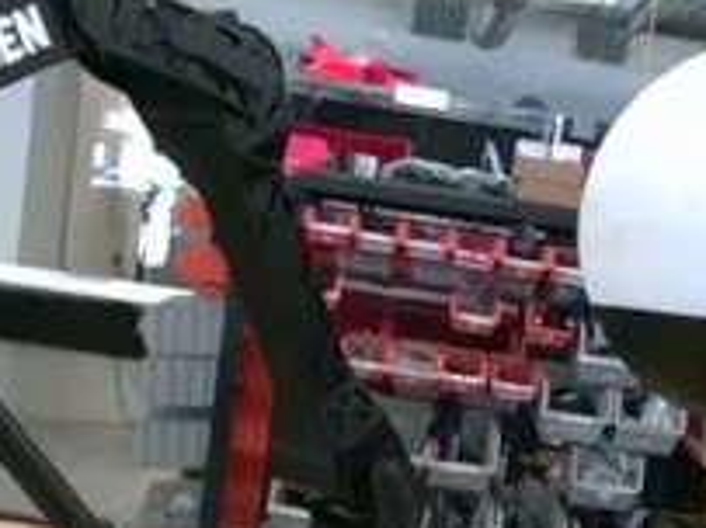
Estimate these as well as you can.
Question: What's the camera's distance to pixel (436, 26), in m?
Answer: 5.00 m

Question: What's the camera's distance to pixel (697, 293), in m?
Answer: 0.51 m

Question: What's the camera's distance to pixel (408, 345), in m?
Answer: 2.35 m

